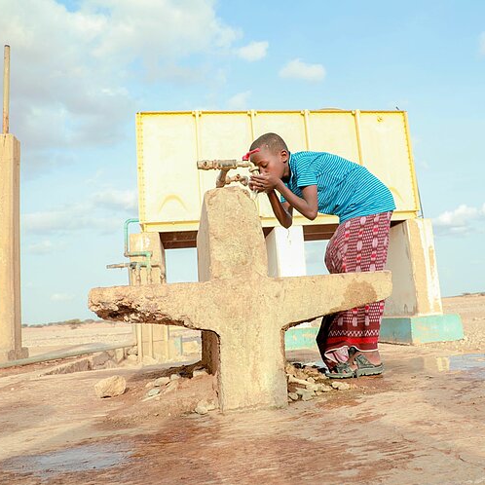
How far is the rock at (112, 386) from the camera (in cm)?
356.1
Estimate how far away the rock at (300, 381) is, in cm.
312.9
